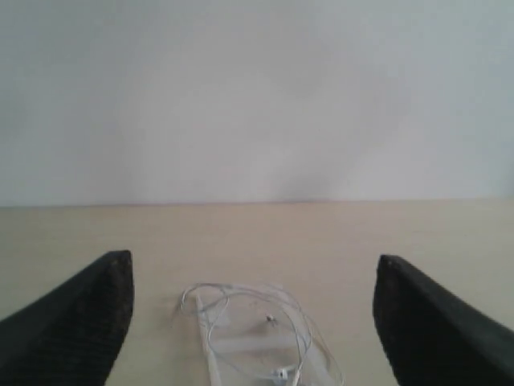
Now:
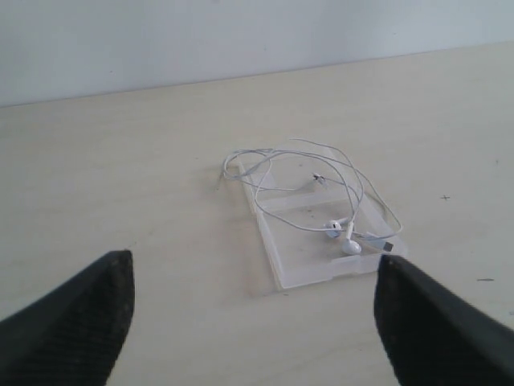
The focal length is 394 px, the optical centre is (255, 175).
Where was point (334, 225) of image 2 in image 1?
[281, 373]
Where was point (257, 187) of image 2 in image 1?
[211, 324]
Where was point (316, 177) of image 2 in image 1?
[268, 319]
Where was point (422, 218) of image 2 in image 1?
[363, 373]
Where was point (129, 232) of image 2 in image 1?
hidden
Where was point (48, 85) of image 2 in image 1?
[25, 197]
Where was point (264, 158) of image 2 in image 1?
[223, 295]
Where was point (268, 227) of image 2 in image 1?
[218, 369]
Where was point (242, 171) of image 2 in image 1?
[199, 306]
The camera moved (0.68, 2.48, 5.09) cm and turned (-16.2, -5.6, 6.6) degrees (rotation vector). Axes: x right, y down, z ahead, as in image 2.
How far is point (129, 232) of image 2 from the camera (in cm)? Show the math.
Same point in image 1: hidden, so can't triangulate
Depth ≈ 37.4 cm
